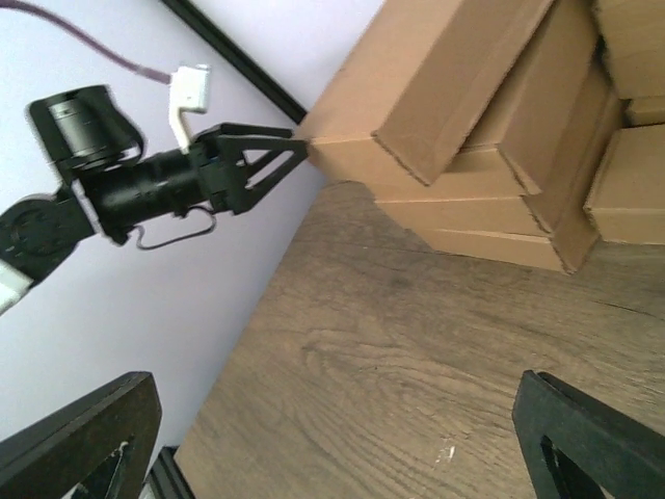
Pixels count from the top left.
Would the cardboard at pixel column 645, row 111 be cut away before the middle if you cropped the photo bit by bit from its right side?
Yes

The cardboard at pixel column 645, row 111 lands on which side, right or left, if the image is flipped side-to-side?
Left

